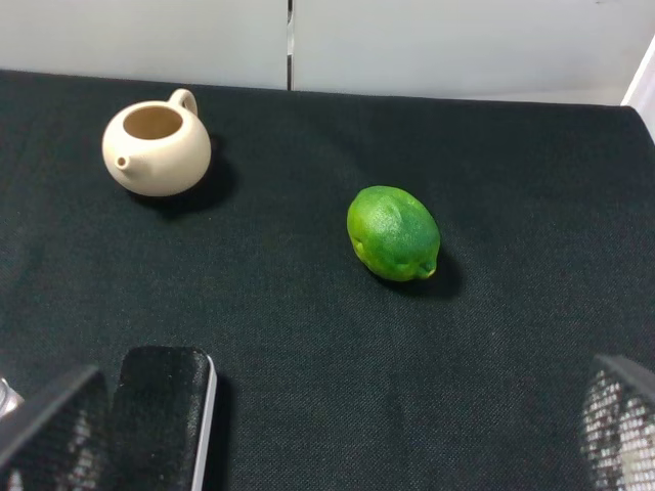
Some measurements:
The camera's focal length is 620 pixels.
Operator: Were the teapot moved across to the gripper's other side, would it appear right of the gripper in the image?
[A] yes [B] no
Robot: [A]
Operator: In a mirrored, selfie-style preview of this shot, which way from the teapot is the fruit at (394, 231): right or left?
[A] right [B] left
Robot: [B]
